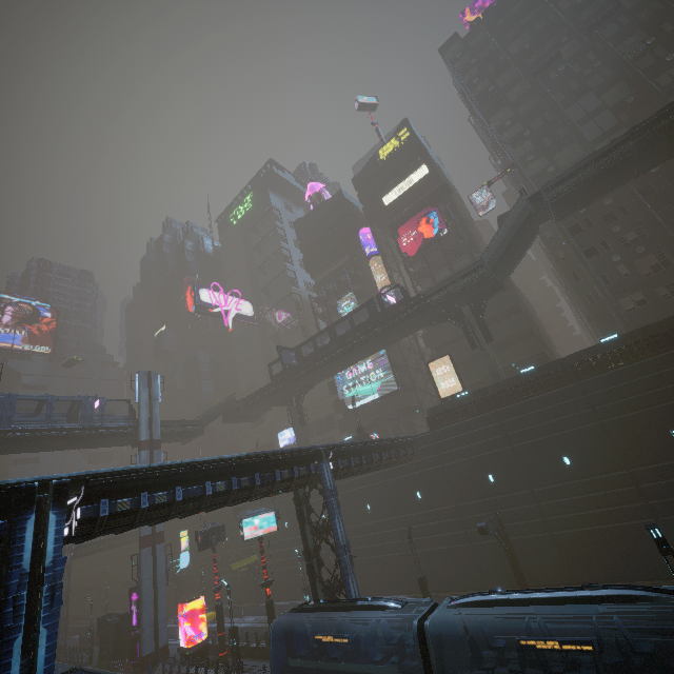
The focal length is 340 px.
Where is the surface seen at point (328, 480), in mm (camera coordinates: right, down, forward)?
(-546, 8771, 20562)

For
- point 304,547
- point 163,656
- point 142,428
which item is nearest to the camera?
point 304,547

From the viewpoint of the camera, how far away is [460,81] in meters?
45.0

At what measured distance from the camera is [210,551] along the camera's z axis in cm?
4747

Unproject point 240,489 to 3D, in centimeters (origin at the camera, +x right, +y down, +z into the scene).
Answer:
(-469, 740, 1639)

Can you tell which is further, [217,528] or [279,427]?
[279,427]

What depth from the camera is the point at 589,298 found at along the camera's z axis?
36312 millimetres

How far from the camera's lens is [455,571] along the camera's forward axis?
27.1m

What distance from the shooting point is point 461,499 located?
27.7m

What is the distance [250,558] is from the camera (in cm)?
4031

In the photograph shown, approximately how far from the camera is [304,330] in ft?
220

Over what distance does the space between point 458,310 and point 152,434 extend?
34971 millimetres

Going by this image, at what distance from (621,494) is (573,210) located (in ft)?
75.9

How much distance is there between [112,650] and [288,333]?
48732 millimetres

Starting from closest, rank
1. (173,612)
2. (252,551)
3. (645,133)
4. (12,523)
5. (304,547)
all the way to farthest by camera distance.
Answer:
(12,523) < (304,547) < (645,133) < (252,551) < (173,612)

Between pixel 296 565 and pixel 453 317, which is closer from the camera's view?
pixel 453 317

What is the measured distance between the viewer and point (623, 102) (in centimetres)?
3462

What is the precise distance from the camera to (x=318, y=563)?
2056cm

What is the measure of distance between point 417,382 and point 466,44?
47.0m

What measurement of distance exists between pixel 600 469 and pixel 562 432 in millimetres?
2958

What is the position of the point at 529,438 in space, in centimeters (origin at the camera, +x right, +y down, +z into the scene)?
(1440, 761, 2525)

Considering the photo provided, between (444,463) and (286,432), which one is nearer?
(444,463)

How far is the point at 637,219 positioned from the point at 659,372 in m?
19.2
